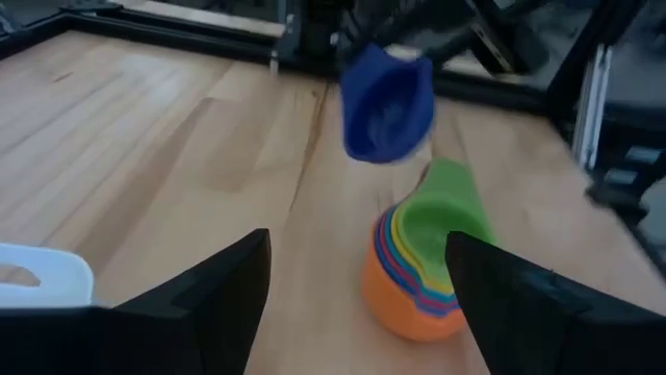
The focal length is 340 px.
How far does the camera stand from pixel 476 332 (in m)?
0.090

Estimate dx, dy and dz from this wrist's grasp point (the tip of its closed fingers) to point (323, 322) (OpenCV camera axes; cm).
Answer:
(-1.8, 6.6, 11.0)

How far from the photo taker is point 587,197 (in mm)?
367

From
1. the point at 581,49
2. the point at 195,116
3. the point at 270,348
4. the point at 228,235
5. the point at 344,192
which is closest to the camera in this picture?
the point at 270,348

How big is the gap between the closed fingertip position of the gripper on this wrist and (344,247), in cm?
16.0

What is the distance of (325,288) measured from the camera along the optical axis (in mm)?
238

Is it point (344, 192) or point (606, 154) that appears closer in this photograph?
point (344, 192)

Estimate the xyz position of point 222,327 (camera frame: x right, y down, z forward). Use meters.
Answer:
(-0.023, 0.028, 0.069)

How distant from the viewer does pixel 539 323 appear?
0.220 feet

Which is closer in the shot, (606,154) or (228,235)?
(228,235)

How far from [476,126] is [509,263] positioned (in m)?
0.408

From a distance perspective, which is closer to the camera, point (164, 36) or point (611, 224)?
point (611, 224)

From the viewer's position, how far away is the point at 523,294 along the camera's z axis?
0.234ft

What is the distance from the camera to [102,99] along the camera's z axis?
36.8cm

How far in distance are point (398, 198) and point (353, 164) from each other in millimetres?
61

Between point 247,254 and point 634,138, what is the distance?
0.614 metres

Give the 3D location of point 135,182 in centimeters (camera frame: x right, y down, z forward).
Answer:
(-16.8, -0.7, 28.2)

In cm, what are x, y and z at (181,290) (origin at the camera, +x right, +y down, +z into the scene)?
(-3.0, 1.9, 6.5)

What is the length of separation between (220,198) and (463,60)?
48.5 centimetres

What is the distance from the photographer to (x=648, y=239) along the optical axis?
0.332 meters

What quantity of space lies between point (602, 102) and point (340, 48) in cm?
35.0

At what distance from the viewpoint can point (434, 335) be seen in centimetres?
20.5

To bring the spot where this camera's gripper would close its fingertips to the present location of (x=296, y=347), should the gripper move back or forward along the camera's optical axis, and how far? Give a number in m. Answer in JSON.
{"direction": "forward", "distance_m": 0.096}

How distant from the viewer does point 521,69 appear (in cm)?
21.9

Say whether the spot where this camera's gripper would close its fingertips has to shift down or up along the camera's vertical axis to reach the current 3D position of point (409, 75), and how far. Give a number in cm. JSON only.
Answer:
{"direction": "up", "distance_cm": 7.4}

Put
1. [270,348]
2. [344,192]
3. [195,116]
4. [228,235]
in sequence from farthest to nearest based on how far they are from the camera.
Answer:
[195,116] > [344,192] > [228,235] > [270,348]

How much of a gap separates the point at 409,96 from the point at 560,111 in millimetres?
440
